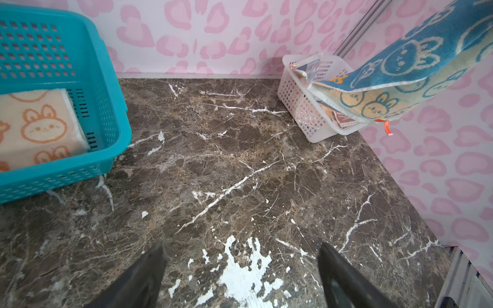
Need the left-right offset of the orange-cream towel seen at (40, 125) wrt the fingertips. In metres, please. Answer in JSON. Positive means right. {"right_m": -0.302}
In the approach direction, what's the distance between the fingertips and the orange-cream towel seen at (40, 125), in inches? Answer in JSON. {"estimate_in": 7.7}
